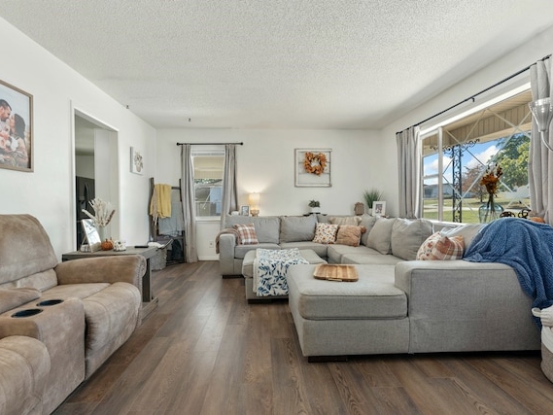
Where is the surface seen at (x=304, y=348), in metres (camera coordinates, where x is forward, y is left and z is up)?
(2.03, -0.19, -0.94)

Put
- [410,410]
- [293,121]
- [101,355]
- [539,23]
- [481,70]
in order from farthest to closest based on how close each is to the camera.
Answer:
[293,121] → [481,70] → [539,23] → [101,355] → [410,410]

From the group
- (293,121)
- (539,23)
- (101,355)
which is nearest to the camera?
(101,355)

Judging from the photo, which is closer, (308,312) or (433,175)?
(308,312)

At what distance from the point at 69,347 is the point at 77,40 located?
2.53 metres

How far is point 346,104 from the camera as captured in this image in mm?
4409

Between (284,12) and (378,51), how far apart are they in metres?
1.07

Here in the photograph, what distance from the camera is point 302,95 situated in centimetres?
403

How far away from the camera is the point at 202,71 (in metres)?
3.25

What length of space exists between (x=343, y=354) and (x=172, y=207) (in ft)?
14.4

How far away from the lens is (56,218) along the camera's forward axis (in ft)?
9.40

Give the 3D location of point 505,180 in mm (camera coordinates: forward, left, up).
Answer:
(3224, -2373, 283)

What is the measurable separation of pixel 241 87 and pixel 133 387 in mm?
3229

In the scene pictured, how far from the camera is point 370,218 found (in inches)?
191

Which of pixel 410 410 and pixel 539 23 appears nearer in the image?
pixel 410 410

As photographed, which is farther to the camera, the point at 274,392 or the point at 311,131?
the point at 311,131

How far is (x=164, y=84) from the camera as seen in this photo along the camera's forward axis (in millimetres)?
3577

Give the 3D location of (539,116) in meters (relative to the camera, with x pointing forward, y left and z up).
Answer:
(1.93, -1.62, 0.56)

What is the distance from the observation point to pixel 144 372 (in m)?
1.89

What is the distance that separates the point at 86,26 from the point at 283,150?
3.84m

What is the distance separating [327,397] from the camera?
1656mm

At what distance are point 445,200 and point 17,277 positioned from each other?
4530mm

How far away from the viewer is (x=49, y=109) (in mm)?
2773
